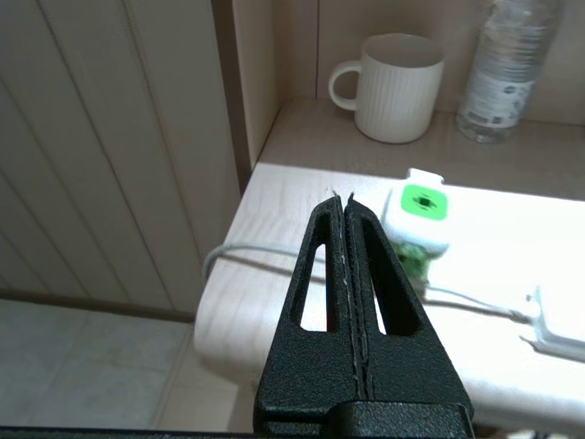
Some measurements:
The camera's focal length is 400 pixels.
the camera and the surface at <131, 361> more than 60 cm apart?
Yes.
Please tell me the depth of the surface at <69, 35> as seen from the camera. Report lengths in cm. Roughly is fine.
56 cm.
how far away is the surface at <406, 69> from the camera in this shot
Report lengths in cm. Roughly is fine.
39 cm.
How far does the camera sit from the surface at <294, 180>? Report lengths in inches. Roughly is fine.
16 in.
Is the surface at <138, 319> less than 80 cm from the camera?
No.
